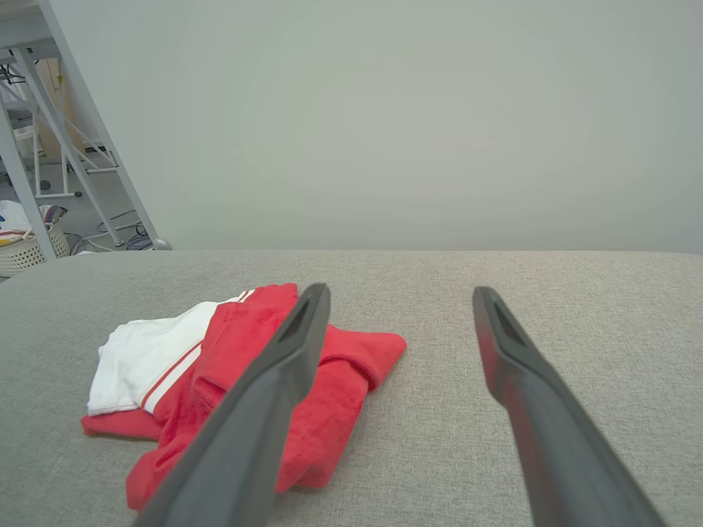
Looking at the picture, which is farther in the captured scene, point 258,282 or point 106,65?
point 106,65

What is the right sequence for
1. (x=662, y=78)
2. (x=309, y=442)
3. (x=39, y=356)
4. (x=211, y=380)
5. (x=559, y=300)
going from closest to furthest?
(x=309, y=442), (x=211, y=380), (x=559, y=300), (x=39, y=356), (x=662, y=78)

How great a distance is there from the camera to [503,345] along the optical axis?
8.1cm

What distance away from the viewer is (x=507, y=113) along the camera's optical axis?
0.530 m

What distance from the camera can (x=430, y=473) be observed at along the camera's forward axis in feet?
0.750

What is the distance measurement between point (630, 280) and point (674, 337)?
0.300ft

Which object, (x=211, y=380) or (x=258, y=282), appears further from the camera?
(x=258, y=282)

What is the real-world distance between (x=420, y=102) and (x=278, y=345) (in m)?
0.558

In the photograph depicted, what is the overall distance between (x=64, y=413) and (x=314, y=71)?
1.755ft

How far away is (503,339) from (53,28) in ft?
2.984

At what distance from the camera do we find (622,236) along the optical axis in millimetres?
583

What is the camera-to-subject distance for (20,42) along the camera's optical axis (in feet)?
2.828

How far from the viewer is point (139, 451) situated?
27.8 centimetres

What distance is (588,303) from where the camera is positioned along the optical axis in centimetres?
33.8

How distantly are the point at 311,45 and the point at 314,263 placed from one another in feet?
1.127

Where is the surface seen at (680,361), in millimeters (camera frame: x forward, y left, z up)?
(265, -270, -81)

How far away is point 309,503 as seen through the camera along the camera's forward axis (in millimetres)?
228

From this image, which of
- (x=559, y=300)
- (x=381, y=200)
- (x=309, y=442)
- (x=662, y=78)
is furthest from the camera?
(x=381, y=200)

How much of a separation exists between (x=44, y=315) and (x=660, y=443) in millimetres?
625

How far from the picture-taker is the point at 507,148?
0.557 m

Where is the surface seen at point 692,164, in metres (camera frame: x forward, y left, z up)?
(0.493, -0.526, 0.154)

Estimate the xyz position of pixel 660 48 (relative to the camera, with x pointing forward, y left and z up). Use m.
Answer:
(0.430, -0.414, 0.291)
